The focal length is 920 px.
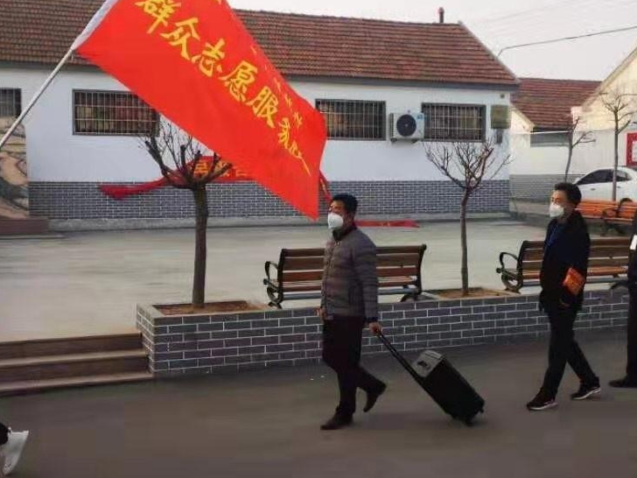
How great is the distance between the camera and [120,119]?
911 inches

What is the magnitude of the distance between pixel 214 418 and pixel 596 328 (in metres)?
4.67

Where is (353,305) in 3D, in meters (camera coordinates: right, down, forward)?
(0.25, 0.46, 6.36)

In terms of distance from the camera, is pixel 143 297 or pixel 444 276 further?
pixel 444 276

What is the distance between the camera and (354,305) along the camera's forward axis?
250 inches

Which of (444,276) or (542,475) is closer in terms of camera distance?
(542,475)

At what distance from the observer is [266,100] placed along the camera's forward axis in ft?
22.1

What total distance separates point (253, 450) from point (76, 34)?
2024 cm

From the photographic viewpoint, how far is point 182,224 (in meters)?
23.5

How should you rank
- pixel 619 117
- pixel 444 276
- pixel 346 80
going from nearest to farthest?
pixel 444 276, pixel 346 80, pixel 619 117

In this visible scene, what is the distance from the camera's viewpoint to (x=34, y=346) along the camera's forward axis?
7970 mm

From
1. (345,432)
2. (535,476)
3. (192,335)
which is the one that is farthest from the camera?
(192,335)

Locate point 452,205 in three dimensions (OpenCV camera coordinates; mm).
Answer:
(3868, -969, 26368)

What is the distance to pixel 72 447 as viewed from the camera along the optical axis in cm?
615

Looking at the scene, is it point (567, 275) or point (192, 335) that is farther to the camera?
point (192, 335)

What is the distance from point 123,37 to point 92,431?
2.71 m

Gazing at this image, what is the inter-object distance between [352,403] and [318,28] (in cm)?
2171

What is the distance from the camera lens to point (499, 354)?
8.67 metres

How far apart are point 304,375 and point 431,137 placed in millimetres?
19111

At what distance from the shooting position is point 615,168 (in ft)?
77.6

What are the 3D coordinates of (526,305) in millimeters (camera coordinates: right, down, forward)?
(2094, 665, 9207)

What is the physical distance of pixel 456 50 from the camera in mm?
27758

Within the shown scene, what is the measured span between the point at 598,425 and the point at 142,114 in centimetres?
1839
